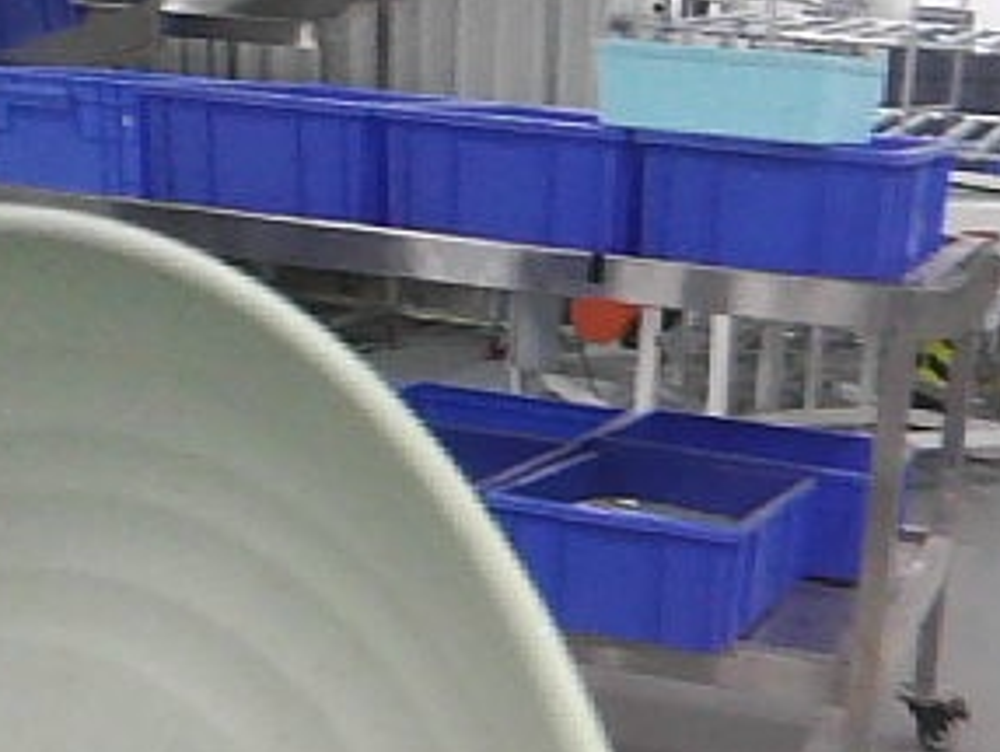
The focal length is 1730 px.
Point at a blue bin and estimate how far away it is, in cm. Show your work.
Pixel: (725, 204)
Edge pixels: (644, 204), (941, 208)
Apparent size = √((941 - 644)² + (208 - 204)²) = 297 px
True size ≈ 31.9 cm
Depth = focal length · true size / apparent size = 1730 · 31.9 / 297 = 185.8 cm
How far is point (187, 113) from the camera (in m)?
2.043
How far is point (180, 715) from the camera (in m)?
0.170
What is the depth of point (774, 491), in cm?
227.3
